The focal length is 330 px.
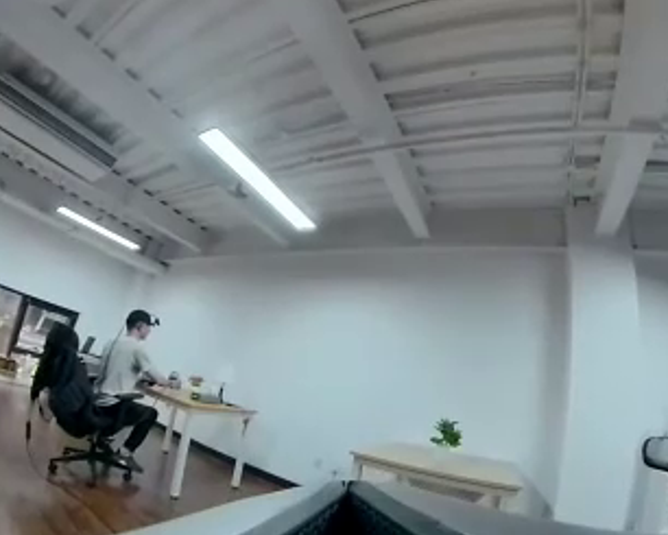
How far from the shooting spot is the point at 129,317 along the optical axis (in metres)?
2.430

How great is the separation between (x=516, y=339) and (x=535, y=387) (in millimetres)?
419

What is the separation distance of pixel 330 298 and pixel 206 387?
155.9cm

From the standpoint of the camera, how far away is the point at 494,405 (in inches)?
90.04

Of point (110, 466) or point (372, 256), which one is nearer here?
point (110, 466)

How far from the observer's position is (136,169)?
3448mm

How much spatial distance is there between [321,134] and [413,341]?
189.4 centimetres

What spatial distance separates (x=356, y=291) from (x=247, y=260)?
5.363 ft

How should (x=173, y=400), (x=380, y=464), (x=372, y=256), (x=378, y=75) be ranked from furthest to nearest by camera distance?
(x=372, y=256) > (x=173, y=400) > (x=378, y=75) > (x=380, y=464)

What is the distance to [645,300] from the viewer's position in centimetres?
199.8

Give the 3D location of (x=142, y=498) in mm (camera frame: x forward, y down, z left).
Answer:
(1764, 1530, 1339)

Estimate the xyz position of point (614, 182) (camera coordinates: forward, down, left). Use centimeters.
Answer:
(170.0, -60.0, -177.0)

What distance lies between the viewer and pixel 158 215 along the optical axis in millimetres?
4087

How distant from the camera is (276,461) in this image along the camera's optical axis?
2932mm

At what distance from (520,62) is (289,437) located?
3503 millimetres

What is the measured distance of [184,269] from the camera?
187.33 inches

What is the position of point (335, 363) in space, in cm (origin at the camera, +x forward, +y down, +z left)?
(307.2, 92.1, -0.5)

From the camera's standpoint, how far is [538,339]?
232.2 centimetres

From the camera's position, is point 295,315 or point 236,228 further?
point 236,228

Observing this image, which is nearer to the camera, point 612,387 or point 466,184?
point 612,387

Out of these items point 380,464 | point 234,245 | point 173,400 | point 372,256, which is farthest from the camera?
point 234,245

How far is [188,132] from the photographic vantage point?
266.5 centimetres

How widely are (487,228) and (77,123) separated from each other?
3829 mm
